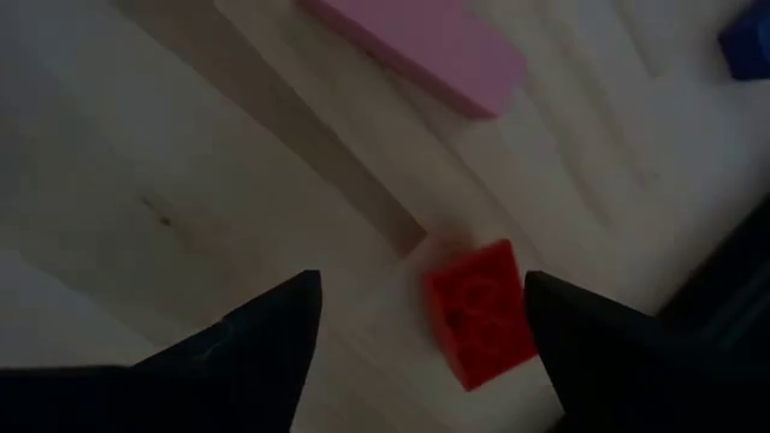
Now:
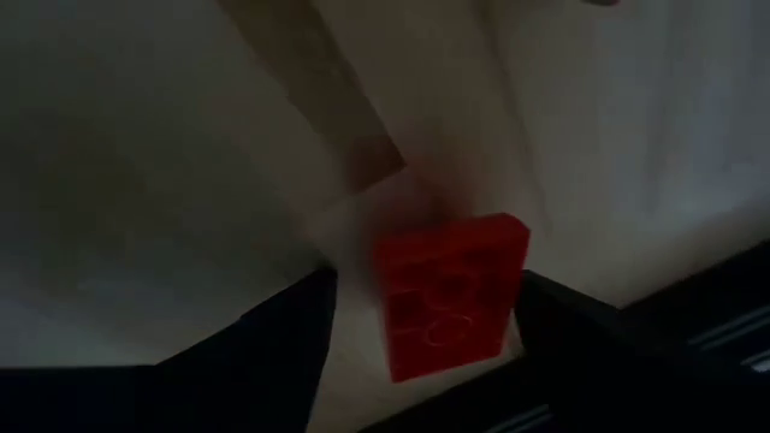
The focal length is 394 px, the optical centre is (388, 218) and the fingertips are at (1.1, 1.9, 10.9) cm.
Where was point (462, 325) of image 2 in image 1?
[496, 328]
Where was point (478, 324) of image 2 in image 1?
[506, 326]
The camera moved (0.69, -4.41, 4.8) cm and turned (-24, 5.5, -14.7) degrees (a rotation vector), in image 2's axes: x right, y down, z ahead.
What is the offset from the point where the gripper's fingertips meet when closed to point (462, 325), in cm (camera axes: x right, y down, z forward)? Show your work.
Same point in image 1: (496, 328)
Lens distortion: small
Corrected for the turn = (496, 328) rotated by (24, -5.5, 14.7) degrees = (444, 179)
Parallax in y = 179 - 325 = -146 px
Pixels from centre = 179 - 218 = -39 px
Depth = (focal length × move down - pixels from centre × move ahead) / parallax = (394 × (-4.41) - (-39) × 4.8) / (-146) = (-1737.54 - (-187.2)) / (-146) = -1550.34 / (-146) = 10.6 cm
Right of the camera = (x - centre x) × depth / focal length = (462 - 388) × 10.6 / 394 = 2.0 cm
Down from the camera = (y - centre y) × depth / focal length = (325 - 218) × 10.6 / 394 = 2.9 cm
From the fingertips = (right, down, depth) - fingertips = (2.0, 2.9, 10.6) - (1.1, 1.9, 10.9) = (0.9, 1.0, -0.3) cm
If I closed now, would that point be between the fingertips? yes
